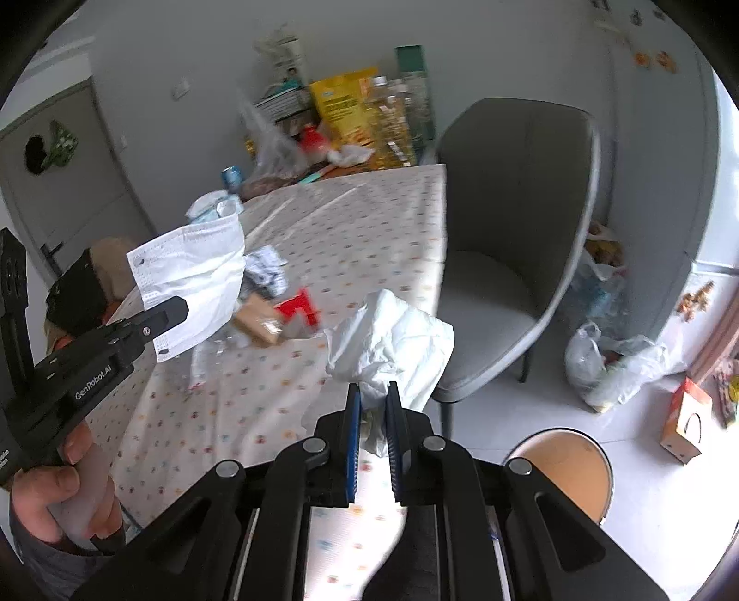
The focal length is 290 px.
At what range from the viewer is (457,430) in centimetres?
85.8

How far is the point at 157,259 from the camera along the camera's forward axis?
134mm

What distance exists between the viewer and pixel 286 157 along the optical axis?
70.9 cm

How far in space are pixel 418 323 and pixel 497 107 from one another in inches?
30.18

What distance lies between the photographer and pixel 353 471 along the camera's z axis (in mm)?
73

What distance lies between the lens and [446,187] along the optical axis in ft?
2.40

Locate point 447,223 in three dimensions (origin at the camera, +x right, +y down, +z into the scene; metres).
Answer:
(0.234, -0.278, 0.796)

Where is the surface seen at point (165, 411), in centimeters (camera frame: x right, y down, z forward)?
(-22.5, 10.5, 24.1)

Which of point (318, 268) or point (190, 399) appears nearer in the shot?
point (190, 399)

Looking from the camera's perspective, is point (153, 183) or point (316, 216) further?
point (153, 183)

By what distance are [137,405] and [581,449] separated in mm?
718

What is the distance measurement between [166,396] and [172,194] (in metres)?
1.62

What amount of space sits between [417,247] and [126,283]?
840mm

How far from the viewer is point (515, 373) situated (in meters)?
0.94

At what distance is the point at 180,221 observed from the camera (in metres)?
1.43

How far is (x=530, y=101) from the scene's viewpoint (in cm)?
47.9

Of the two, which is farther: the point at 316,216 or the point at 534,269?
the point at 534,269

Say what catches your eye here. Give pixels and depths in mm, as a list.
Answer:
- crumpled white tissue wad (393,338): 123 mm
- red scrap (302,304): 283 mm
- small brown box (259,324): 252 mm
- grey chair (508,231): 671 mm
- round tan bin (561,467): 447 mm
